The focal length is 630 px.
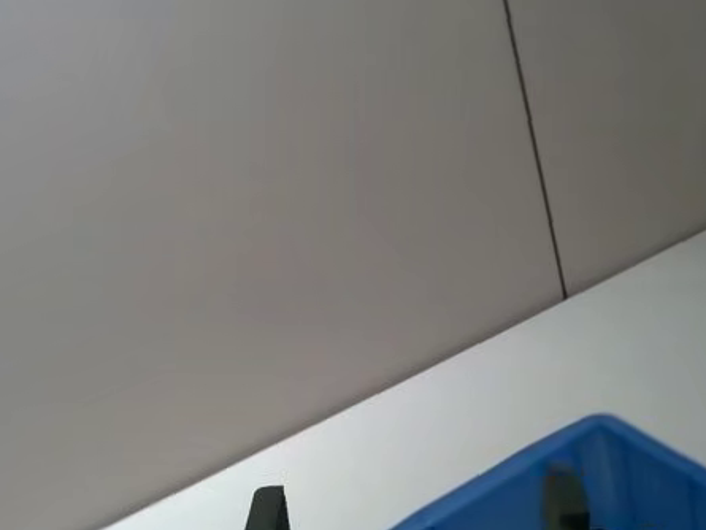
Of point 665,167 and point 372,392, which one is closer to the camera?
point 372,392

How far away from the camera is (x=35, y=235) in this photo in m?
0.469

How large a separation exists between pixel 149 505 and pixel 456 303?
335mm

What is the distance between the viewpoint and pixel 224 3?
19.36 inches

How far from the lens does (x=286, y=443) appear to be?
1.808 ft

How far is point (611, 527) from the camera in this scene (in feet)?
1.171

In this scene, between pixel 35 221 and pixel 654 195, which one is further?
pixel 654 195

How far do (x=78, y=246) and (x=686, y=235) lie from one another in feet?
2.106

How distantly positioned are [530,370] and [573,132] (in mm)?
251

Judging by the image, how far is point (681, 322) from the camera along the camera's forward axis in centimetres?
54.9

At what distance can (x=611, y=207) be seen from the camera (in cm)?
66.8

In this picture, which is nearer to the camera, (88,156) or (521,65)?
(88,156)

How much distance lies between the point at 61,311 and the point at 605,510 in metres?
0.406

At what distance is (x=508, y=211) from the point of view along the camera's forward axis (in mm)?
622

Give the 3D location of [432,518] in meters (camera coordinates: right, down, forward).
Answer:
(0.041, 0.129, 0.313)

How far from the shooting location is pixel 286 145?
529 millimetres

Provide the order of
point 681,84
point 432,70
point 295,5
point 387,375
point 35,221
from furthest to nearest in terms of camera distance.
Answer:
1. point 681,84
2. point 387,375
3. point 432,70
4. point 295,5
5. point 35,221

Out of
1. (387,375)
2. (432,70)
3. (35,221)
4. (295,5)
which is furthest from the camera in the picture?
(387,375)

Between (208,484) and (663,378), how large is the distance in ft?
1.256

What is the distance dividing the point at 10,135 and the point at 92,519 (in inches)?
12.24

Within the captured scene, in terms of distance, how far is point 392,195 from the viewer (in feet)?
1.877

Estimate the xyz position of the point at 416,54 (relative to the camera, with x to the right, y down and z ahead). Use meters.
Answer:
(0.056, -0.185, 0.556)

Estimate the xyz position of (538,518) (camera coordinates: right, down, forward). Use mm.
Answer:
(103, 141, 338)
